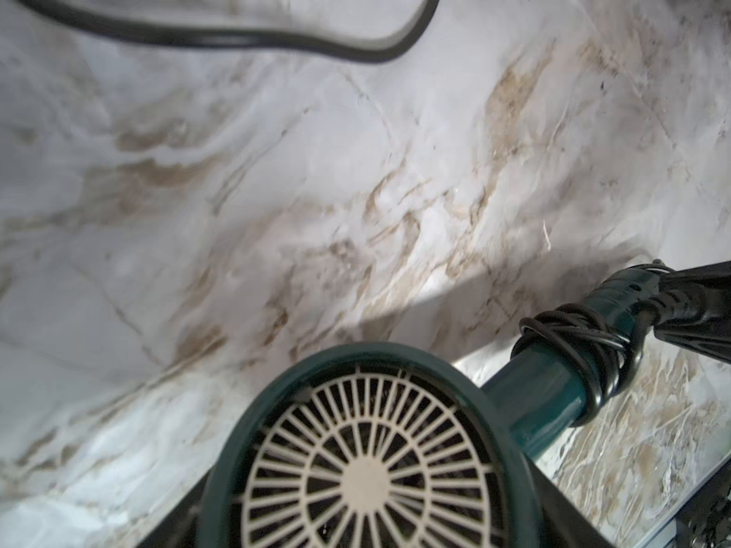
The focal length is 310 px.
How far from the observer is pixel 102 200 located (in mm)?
106

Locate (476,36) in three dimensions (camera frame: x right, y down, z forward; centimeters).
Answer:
(5.2, -10.3, 14.5)

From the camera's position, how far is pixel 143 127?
10.7 centimetres

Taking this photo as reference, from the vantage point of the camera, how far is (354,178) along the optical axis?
134mm

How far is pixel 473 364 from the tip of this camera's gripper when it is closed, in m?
0.099

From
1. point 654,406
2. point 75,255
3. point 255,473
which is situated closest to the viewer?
point 255,473

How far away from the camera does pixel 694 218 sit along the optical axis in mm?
229

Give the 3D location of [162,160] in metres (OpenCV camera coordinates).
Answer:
(-0.070, -0.037, 0.110)

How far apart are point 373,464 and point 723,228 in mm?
348

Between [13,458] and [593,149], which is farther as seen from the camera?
[593,149]

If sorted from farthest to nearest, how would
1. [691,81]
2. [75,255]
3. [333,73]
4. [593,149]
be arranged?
[691,81]
[593,149]
[333,73]
[75,255]

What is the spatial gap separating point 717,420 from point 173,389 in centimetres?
47.7

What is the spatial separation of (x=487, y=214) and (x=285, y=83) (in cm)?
11.0

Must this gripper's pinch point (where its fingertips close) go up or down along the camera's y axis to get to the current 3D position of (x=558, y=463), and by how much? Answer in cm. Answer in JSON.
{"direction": "down", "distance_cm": 7.5}

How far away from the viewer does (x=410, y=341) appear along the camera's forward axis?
156 mm

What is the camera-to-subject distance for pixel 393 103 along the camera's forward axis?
13.6 cm

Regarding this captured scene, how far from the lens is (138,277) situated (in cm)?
11.2

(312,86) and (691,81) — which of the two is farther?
(691,81)

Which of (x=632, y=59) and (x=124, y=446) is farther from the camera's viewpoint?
(x=632, y=59)

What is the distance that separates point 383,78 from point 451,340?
4.83 inches

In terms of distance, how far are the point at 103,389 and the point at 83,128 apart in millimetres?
84

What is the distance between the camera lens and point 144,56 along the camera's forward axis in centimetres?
10.5

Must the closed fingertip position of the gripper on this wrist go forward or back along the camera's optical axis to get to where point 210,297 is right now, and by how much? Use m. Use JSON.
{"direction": "forward", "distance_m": 0.028}

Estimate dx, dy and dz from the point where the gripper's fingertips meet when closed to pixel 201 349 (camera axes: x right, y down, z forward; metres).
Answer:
(-0.067, -0.026, 0.029)

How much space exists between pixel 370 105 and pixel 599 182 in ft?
0.501

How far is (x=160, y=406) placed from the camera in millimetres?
120

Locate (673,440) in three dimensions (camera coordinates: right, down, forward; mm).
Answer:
(285, 144, 271)
